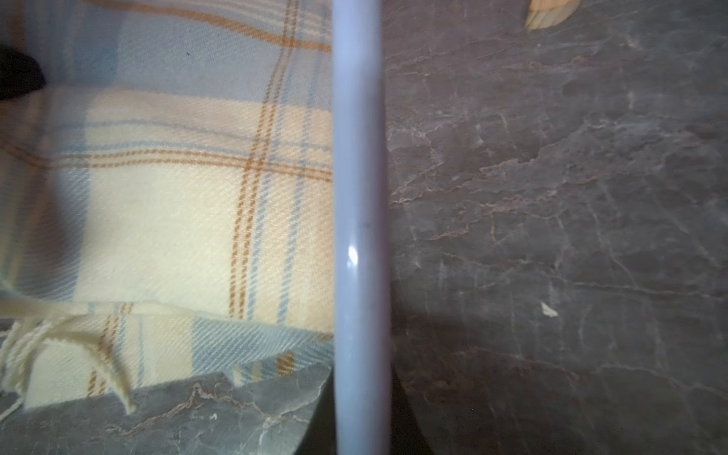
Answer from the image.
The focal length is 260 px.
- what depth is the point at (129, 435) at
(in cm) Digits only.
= 14.0
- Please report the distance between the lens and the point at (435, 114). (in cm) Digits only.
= 17.0
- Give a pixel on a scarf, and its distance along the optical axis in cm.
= (176, 198), 8.2 cm
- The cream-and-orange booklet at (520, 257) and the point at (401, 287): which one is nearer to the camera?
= No cream-and-orange booklet visible.
